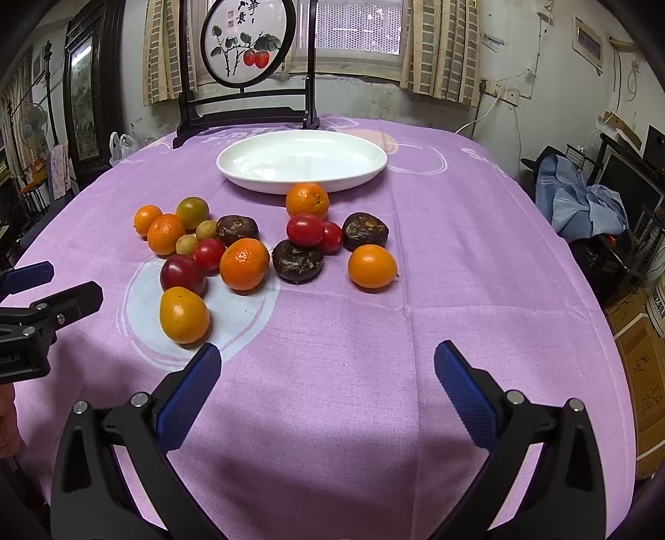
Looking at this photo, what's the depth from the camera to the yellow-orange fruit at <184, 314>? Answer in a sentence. From the lens, the yellow-orange fruit at <184, 314> is about 14.7 cm away.
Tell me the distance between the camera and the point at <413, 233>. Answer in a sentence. The point at <413, 233> has a depth from the camera of 26.0 cm.
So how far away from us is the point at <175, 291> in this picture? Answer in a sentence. The point at <175, 291> sits 15.5 cm from the camera.
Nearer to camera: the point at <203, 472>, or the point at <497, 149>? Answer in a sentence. Checking the point at <203, 472> against the point at <497, 149>, the one with less depth is the point at <203, 472>.
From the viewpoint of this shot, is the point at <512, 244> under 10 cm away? Nope.
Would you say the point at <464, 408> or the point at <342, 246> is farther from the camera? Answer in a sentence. Checking the point at <464, 408> against the point at <342, 246>, the farther from the camera turns out to be the point at <342, 246>.
